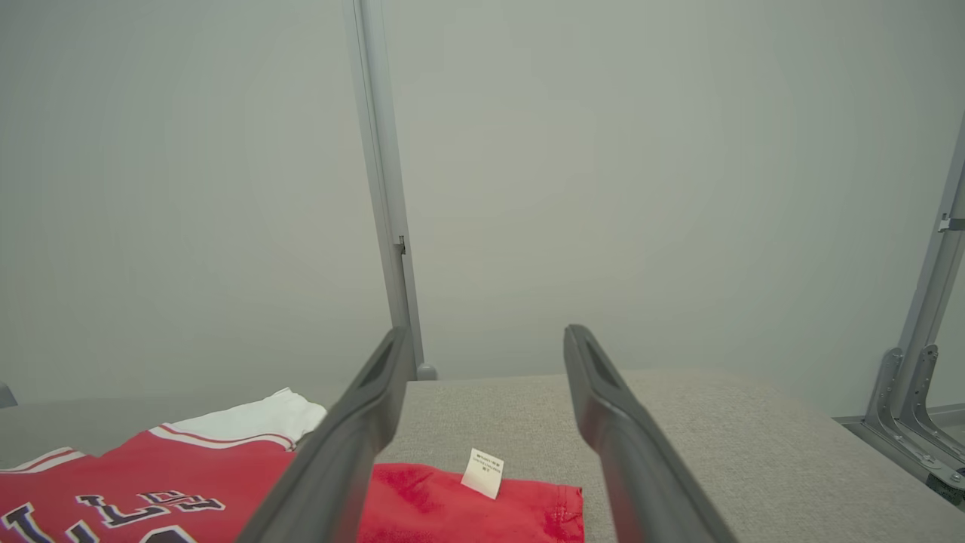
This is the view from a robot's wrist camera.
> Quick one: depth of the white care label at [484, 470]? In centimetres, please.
25.9
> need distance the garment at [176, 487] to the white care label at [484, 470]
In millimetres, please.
219
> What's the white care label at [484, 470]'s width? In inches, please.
1.0
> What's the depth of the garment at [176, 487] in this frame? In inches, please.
10.1
